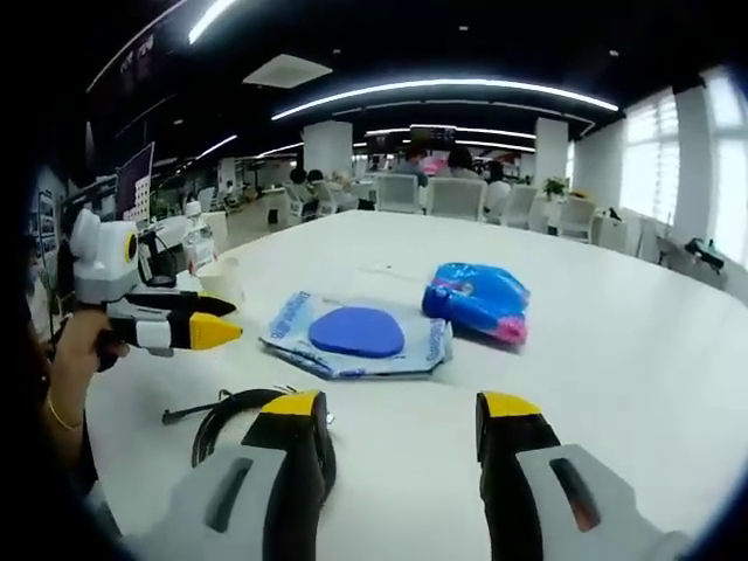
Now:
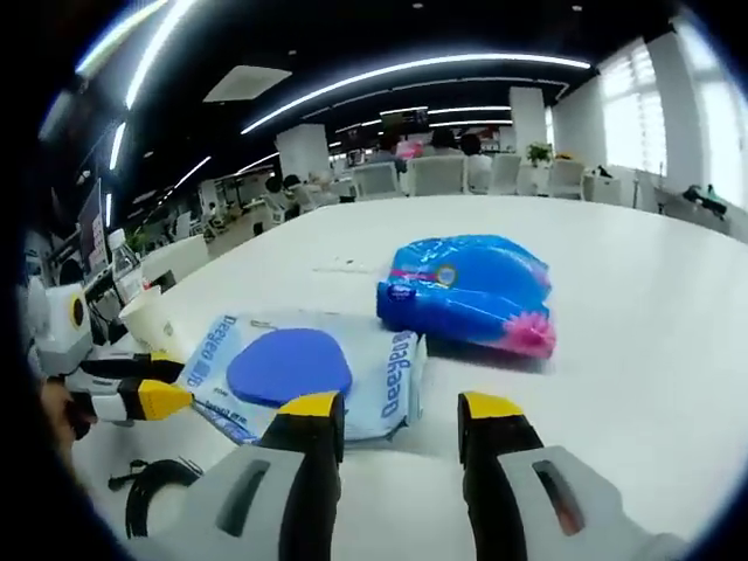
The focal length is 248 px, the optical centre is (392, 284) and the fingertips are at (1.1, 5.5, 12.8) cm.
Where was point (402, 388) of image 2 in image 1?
[440, 346]
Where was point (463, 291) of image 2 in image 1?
[477, 299]
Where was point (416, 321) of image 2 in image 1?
[446, 313]
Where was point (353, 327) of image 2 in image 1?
[404, 312]
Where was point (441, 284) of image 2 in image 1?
[464, 293]
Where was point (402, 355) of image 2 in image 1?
[439, 330]
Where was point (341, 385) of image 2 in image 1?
[398, 344]
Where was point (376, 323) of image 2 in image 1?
[419, 311]
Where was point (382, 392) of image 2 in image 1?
[426, 348]
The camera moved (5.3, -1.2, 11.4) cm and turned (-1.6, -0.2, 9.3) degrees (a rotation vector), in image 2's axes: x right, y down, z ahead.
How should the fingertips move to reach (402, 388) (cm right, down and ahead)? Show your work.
Same point in image 1: (440, 346)
Lens distortion: small
Without the rotation = (440, 346) rotated by (1.6, 0.2, -9.3) degrees = (449, 330)
Disparity in y = 330 − 388 = -58 px
Pixels from centre = 330 − 284 = 46 px
Depth = (focal length × move down − pixels from centre × move ahead) / disparity = (248 × (-1.2) − 46 × 11.4) / (-58) = (-297.6 − 524.4) / (-58) = -822 / (-58) = 14.2 cm
Right of the camera ≈ 0.6 cm
Down from the camera ≈ 6.3 cm
From the fingertips = (right, down, depth) − fingertips = (0.6, 6.3, 14.2) − (1.1, 5.5, 12.8) = (-0.5, 0.8, 1.4) cm
Between the fingers? maybe
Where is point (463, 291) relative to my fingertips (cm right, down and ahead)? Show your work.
Same point in image 1: (477, 299)
Lens distortion: too large to triangulate
Depth by eye ≈ 17.6 cm
Right of the camera ≈ 5.2 cm
Down from the camera ≈ 0.5 cm
From the fingertips = (right, down, depth) − fingertips = (5.2, 0.5, 17.6) − (1.1, 5.5, 12.8) = (4.1, -5.0, 4.8) cm
Between the fingers? no
